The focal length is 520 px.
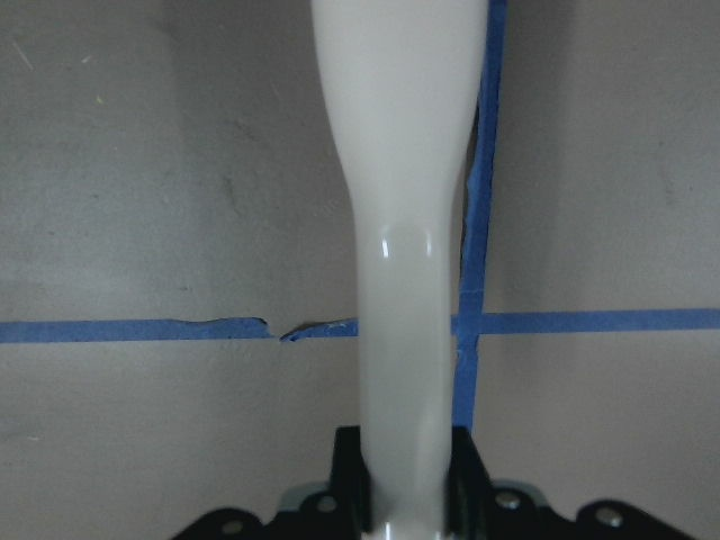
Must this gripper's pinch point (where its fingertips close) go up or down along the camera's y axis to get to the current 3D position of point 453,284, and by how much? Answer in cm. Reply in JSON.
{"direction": "up", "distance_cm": 5.3}

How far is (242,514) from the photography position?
0.357 ft

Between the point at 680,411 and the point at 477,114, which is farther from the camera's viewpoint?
the point at 680,411

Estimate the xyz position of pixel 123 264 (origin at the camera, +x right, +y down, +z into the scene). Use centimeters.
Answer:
(-9.4, -0.3, 20.5)

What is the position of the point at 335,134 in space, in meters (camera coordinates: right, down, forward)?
(-0.006, -0.031, 0.119)

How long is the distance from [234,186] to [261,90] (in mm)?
36

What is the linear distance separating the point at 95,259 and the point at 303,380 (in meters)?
0.10

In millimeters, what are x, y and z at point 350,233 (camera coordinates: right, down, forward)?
(-4, -15, 200)

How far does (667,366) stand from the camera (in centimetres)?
22.6

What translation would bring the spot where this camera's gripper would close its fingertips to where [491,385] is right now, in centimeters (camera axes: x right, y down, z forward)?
(4.5, -0.8, 6.9)

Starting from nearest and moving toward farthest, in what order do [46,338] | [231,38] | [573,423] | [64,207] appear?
1. [231,38]
2. [64,207]
3. [46,338]
4. [573,423]

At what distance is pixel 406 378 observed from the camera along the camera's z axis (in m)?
0.12

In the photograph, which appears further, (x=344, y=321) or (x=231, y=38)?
(x=344, y=321)

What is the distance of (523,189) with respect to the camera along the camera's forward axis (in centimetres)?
19.3

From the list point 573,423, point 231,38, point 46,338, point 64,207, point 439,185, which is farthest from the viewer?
point 573,423

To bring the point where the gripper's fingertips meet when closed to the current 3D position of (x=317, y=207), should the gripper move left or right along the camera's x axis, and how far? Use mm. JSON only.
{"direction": "left", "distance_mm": 29}

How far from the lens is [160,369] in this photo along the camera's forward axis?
0.23m

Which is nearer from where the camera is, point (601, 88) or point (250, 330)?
point (601, 88)

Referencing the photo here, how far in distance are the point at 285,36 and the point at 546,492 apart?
23.4 centimetres

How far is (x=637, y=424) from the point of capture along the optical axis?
0.24 metres

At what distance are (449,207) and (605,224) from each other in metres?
0.11

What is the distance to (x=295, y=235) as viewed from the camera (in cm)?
20.0

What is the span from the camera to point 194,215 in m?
0.20

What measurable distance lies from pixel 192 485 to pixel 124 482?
3.3cm

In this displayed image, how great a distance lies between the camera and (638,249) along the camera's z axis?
0.20 metres

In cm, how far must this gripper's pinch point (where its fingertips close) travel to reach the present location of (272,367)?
8.3

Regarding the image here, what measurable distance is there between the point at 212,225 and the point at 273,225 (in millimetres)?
24
